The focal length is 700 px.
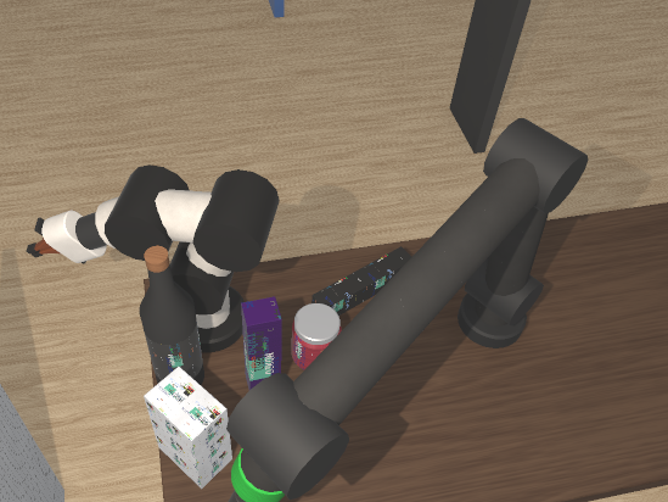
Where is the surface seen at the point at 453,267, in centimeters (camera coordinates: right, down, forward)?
(12.9, 1.8, 76.6)

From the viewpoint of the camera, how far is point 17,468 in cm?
140.8

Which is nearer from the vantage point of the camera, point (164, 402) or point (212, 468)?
point (164, 402)

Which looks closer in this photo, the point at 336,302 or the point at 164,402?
the point at 164,402

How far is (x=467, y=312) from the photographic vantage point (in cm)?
118.0

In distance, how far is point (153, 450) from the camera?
6.207 ft

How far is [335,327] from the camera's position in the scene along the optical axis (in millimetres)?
1070

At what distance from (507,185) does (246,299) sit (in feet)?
1.80

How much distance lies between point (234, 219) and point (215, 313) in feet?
0.81

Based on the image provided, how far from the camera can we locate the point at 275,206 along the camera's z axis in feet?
3.22

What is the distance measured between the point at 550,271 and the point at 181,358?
69.1 centimetres

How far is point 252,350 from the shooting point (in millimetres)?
985

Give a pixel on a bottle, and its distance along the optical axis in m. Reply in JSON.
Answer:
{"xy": [169, 321], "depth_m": 0.932}

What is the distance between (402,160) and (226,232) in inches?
74.14

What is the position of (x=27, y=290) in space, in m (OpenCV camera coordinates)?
(-0.989, 0.127, 2.206)

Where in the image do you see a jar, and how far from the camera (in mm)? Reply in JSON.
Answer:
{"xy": [313, 332], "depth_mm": 1062}

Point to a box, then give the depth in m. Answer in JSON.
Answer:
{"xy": [262, 339], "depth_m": 0.971}

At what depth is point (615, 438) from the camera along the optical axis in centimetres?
108.9

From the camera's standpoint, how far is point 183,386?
916mm
